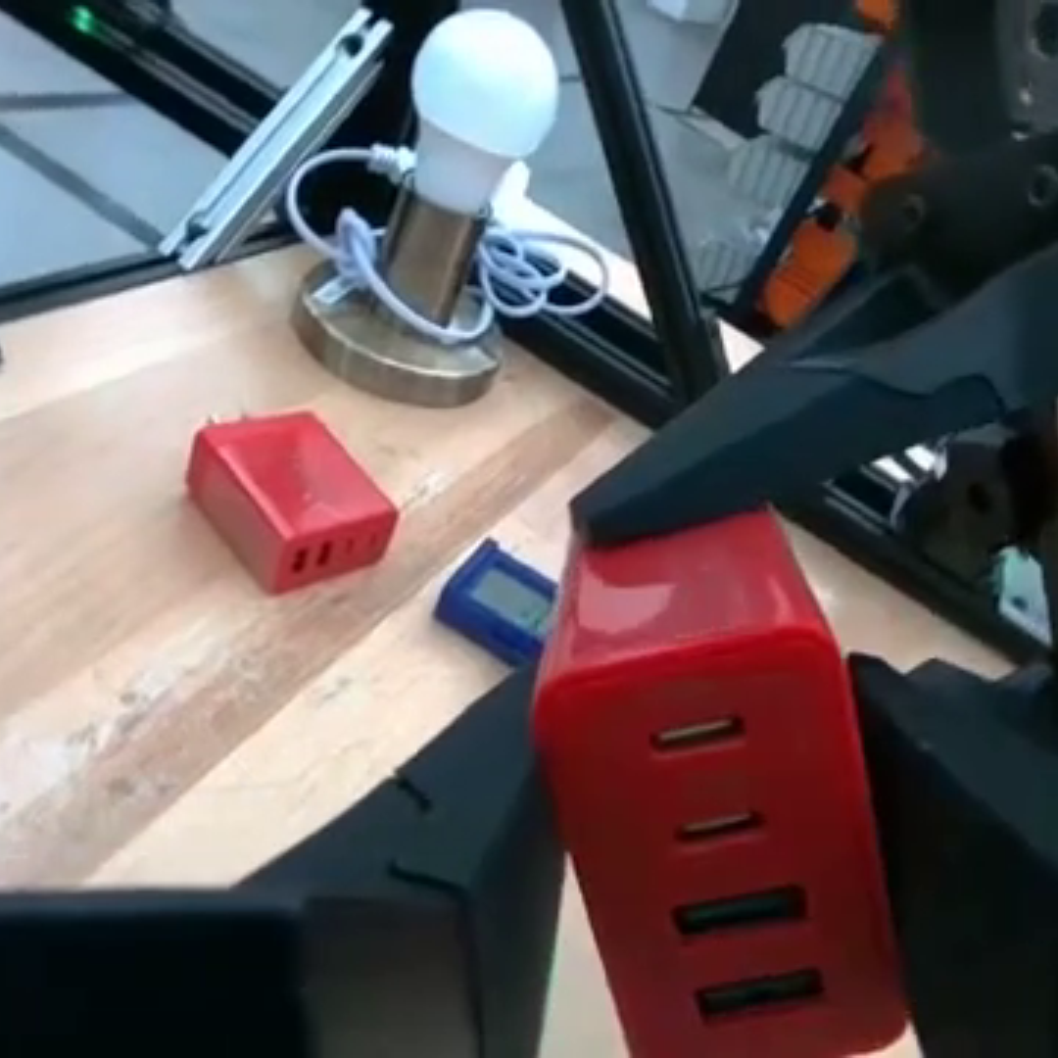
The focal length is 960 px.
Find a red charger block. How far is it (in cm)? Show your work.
Location: (283, 489)
Edge pixels: (221, 423), (349, 570)
Span in pixels = √((349 − 221)² + (570 − 423)²) = 195 px
True span ≈ 6.3 cm
Distance = focal length × true span / span in pixels = 960 × 6.3 / 195 = 31.0 cm
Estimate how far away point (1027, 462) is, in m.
0.160
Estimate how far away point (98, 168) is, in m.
2.079
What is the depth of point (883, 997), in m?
0.087
